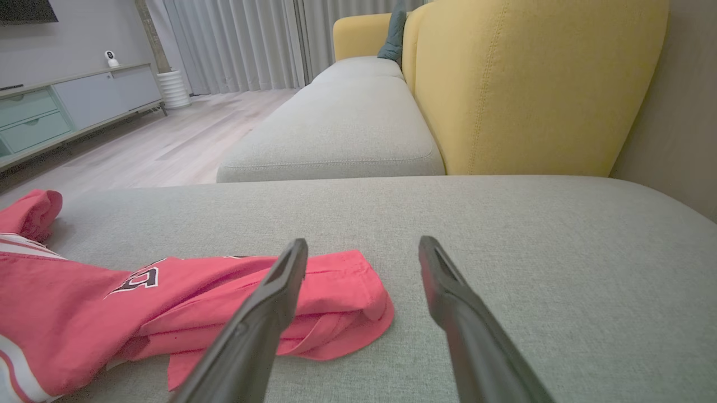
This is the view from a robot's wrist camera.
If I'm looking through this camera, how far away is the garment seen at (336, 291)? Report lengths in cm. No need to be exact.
That's 21 cm.
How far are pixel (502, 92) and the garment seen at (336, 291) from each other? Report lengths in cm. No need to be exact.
It's about 47 cm.
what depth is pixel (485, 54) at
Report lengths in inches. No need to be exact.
Close to 18 in.
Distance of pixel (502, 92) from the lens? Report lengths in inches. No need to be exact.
Roughly 19 in from the viewpoint.
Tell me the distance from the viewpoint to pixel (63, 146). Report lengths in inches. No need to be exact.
Somewhere near 83 in.
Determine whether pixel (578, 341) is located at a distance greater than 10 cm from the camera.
yes
